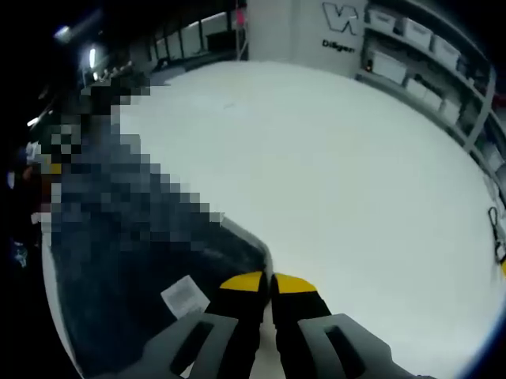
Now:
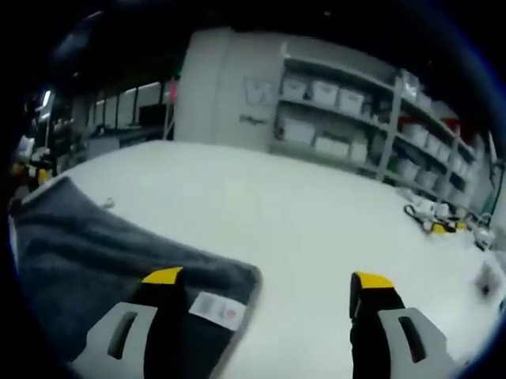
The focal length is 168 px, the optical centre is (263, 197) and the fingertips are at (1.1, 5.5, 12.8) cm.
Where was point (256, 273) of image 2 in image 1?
[265, 259]
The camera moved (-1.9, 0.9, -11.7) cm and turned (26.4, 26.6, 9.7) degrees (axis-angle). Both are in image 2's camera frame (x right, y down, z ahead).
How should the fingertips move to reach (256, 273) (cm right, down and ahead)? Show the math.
Match in image 1: (265, 259)
Lens distortion: small
Without the rotation = (265, 259) rotated by (-26.4, -26.6, -9.7) degrees = (190, 399)
Shift in y = 399 - 273 = 126 px
Pixels from centre = 399 - 197 = 202 px
Depth = (focal length * move down - pixels from centre * move ahead) / shift = (168 * 0.9 - 202 * (-11.7)) / 126 = (151.2 - (-2363.4)) / 126 = 2514.6 / 126 = 20.0 cm
Right of the camera ~ -0.9 cm
Down from the camera ~ 9.7 cm
From the fingertips = (right, down, depth) - fingertips = (-0.9, 9.7, 20.0) - (1.1, 5.5, 12.8) = (-2.0, 4.2, 7.2) cm
Is that point where the fingertips would close? no
